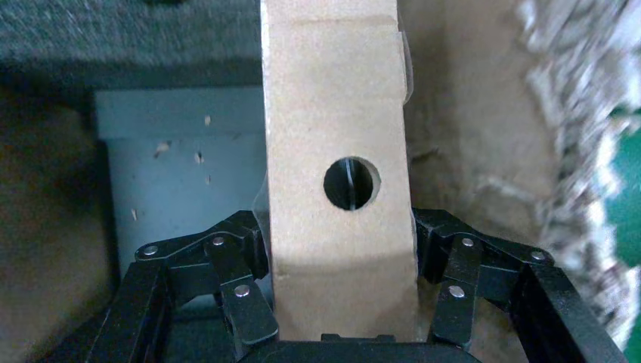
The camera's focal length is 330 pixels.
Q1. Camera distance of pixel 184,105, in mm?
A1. 272 mm

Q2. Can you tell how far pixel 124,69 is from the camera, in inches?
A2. 8.6 in

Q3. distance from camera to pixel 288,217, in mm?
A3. 111 mm

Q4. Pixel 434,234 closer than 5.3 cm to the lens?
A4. no

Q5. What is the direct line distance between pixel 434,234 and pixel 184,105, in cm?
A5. 23.2 cm

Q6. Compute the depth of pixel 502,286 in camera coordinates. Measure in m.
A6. 0.106 m

